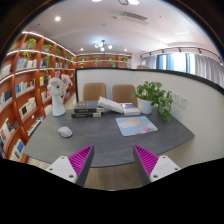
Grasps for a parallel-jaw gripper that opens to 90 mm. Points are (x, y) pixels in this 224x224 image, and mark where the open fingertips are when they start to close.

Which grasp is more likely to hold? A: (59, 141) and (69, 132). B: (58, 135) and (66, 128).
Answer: B

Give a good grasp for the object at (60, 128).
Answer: [[61, 137], [71, 129]]

